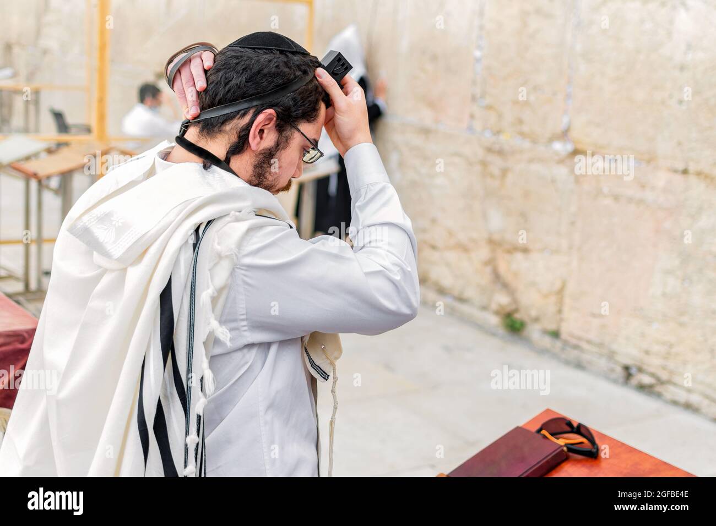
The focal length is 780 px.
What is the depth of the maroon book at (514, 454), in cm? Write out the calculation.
Edges: (447, 475), (567, 454)
Actual size ~ 29.5 cm
Apparent size = sqrt((567 - 447)**2 + (475 - 454)**2) = 122 px
Depth = focal length * actual size / apparent size = 780 * 29.5 / 122 = 188.6 cm
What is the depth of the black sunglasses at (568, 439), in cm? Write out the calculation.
Edges: (544, 421), (599, 455)
Actual size ~ 16.2 cm
Apparent size = sqrt((599 - 544)**2 + (455 - 421)**2) = 65 px
Depth = focal length * actual size / apparent size = 780 * 16.2 / 65 = 194.4 cm
